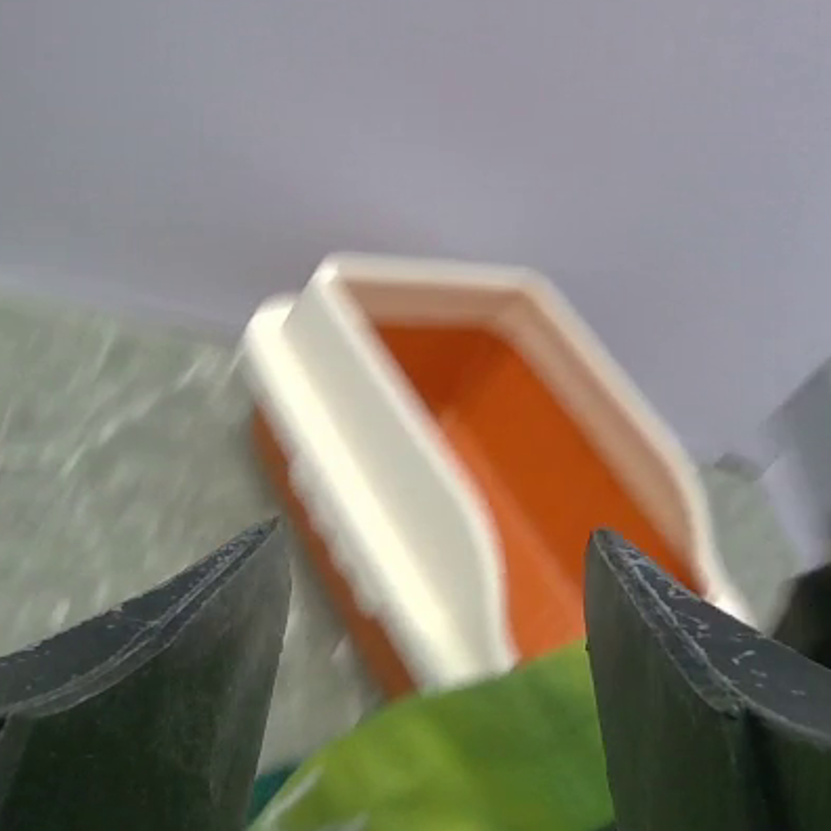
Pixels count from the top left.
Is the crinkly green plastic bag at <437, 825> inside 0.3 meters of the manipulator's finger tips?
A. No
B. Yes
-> B
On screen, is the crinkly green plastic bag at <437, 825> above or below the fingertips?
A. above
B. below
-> B
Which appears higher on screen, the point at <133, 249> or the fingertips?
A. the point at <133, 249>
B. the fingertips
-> A
